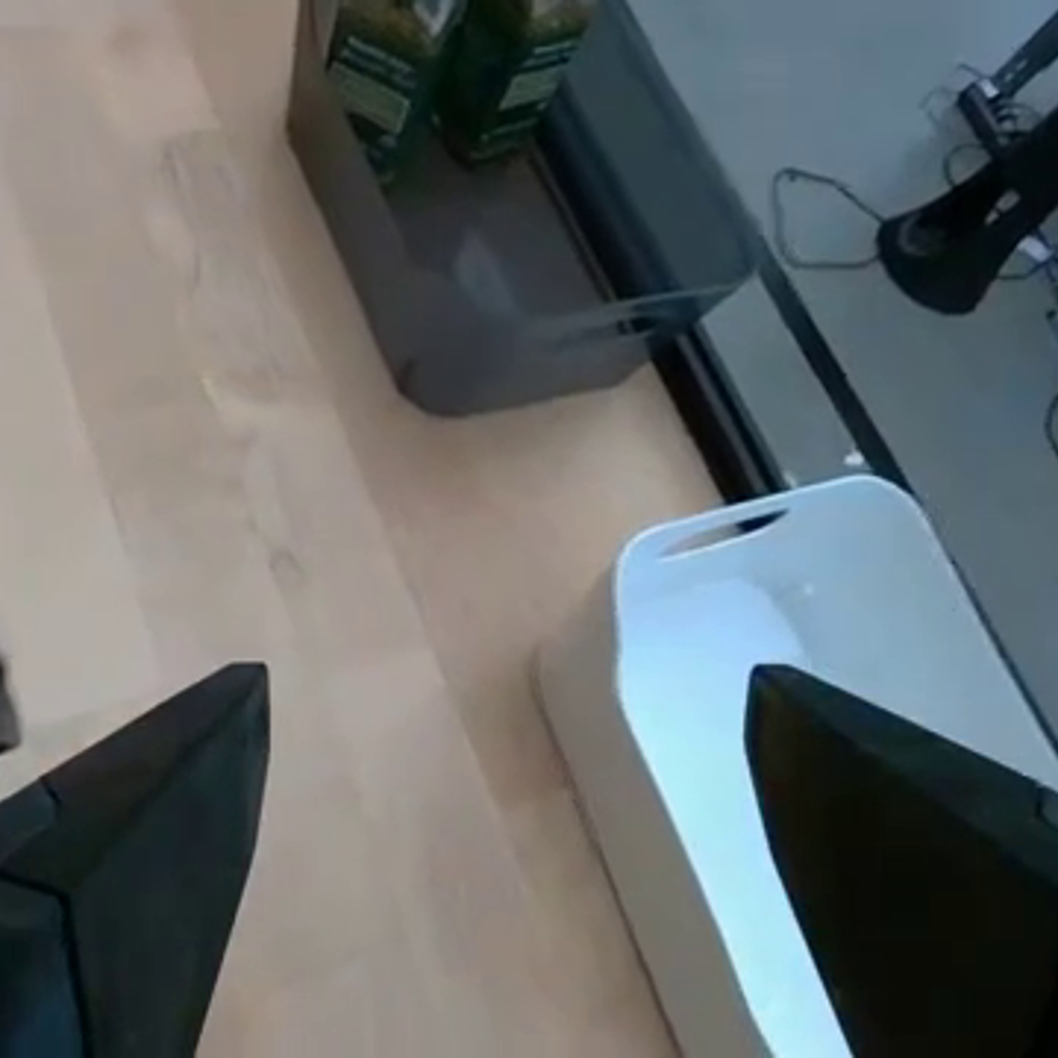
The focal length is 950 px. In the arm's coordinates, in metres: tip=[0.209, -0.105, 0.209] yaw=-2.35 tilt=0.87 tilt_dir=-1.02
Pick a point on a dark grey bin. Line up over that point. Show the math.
Dark grey bin: at (506, 333)
Going straight down, the gripper lands at: (263, 902)
Gap right in the image ≈ 0.066 m
Gap up in the image ≈ 0.187 m
Image right, in the arm's axes = (cos(yaw), sin(yaw)) = (cos(-2.35), sin(-2.35)) = (-0.703, -0.711)
Image up, in the arm's axes = (-sin(yaw), cos(yaw)) = (0.711, -0.703)
Move = gap right × image right + gap up × image up = 0.066 × (-0.703, -0.711) + 0.187 × (0.711, -0.703) = (0.087, -0.178) m
Target = tip + move = (0.209, -0.105) + (0.087, -0.178) = (0.296, -0.283) m
Distance to move = √(0.087² + (-0.178)²) = 0.198 m
Already lined up (within 0.02 m)? 0.198 ≥ 0.02, so no
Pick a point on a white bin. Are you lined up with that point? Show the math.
White bin: at (827, 592)
Going straight down, the gripper lands at: (263, 902)
Gap right in the image ≈ 0.211 m
Gap up in the image ≈ 0.118 m
Image right, in the arm's axes = (cos(yaw), sin(yaw)) = (cos(-2.35), sin(-2.35)) = (-0.703, -0.711)
Image up, in the arm's axes = (-sin(yaw), cos(yaw)) = (0.711, -0.703)
Move = gap right × image right + gap up × image up = 0.211 × (-0.703, -0.711) + 0.118 × (0.711, -0.703) = (-0.064, -0.233) m
Target = tip + move = (0.209, -0.105) + (-0.064, -0.233) = (0.145, -0.338) m
Distance to move = √((-0.064)² + (-0.233)²) = 0.242 m
Lined up (within 0.02 m)? 0.242 ≥ 0.02, so no
